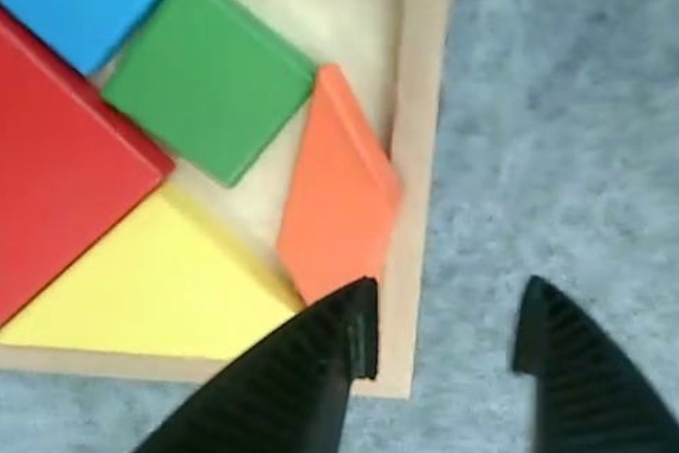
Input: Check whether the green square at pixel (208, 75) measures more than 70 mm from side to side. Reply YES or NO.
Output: NO.
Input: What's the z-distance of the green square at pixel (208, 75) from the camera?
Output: In this image, the depth of the green square at pixel (208, 75) is roughly 0.135 m.
